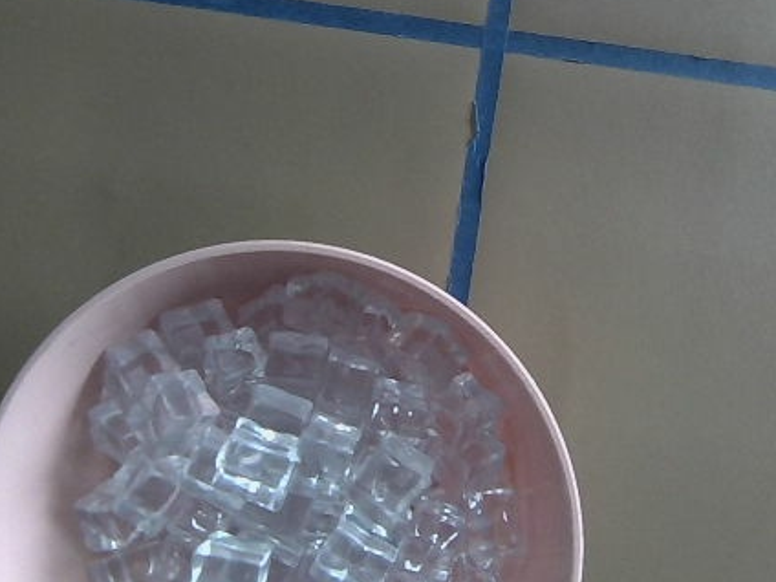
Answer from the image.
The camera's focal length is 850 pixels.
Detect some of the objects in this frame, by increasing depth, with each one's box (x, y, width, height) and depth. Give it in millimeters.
1. clear plastic cube: [115, 458, 68, 78]; 309 mm
2. clear plastic cube: [141, 370, 79, 71]; 311 mm
3. clear plastic cube: [350, 434, 84, 91]; 313 mm
4. clear plastic cube: [214, 417, 86, 94]; 313 mm
5. clear plastic cube: [243, 383, 70, 53]; 315 mm
6. clear plastic cube: [102, 329, 77, 83]; 316 mm
7. clear plastic cube: [296, 412, 66, 86]; 316 mm
8. clear plastic cube: [201, 328, 66, 84]; 319 mm
9. clear plastic cube: [88, 399, 55, 64]; 320 mm
10. clear plastic cube: [265, 331, 64, 70]; 324 mm
11. clear plastic cube: [157, 298, 75, 72]; 324 mm
12. clear plastic cube: [75, 472, 66, 81]; 324 mm
13. clear plastic cube: [368, 377, 66, 64]; 325 mm

